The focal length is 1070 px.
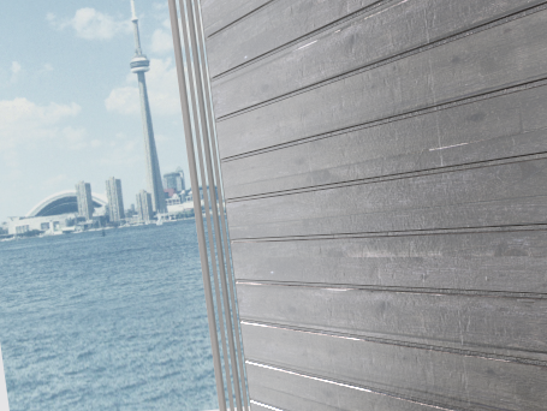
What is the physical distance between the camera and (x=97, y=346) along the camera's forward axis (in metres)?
33.4

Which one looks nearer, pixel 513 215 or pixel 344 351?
pixel 513 215

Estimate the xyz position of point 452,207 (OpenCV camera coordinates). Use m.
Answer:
(0.36, 0.00, 2.16)

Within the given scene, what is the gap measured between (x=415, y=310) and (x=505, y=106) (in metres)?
0.57

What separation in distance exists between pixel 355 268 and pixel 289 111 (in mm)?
497

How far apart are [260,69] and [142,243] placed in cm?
3056

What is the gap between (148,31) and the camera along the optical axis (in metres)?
33.1

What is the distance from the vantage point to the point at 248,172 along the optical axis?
3143mm

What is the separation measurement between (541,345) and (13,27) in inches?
1311

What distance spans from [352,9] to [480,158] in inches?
22.7

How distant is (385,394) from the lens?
8.26 ft

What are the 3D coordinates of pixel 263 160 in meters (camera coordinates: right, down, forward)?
(-0.03, -0.13, 3.02)

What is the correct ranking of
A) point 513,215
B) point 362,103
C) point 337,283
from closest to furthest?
1. point 513,215
2. point 362,103
3. point 337,283

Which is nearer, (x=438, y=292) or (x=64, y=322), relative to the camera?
(x=438, y=292)

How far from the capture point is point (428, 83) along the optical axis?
220cm

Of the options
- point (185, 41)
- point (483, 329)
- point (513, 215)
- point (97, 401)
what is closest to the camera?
point (513, 215)

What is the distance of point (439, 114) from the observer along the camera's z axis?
217 centimetres

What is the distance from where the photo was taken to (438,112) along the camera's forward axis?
218 centimetres

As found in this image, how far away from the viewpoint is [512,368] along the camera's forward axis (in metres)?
2.03

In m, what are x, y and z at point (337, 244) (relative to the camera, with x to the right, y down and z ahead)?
(0.16, 0.10, 2.66)

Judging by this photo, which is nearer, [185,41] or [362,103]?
[362,103]

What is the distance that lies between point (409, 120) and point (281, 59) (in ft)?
2.14

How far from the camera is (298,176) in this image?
2.82 meters
